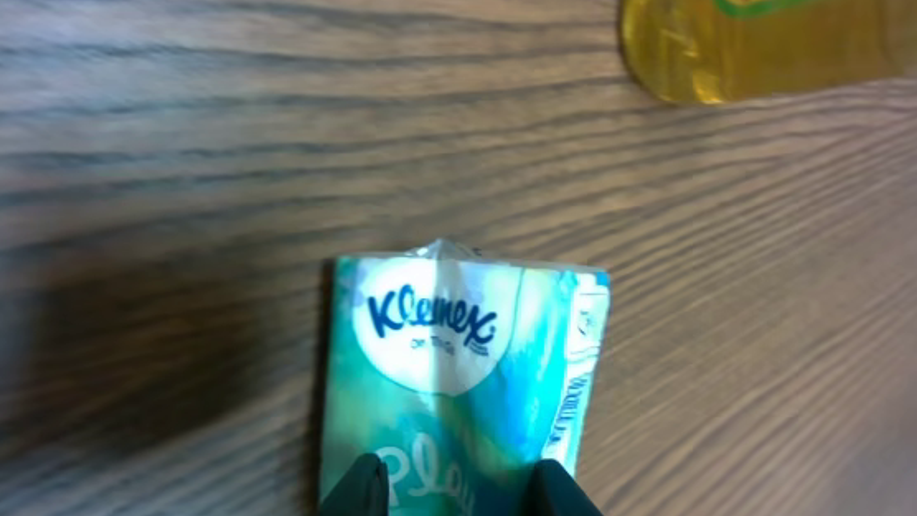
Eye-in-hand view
From the fingertips, the distance to the teal wipes pack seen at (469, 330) comes to 30 millimeters.
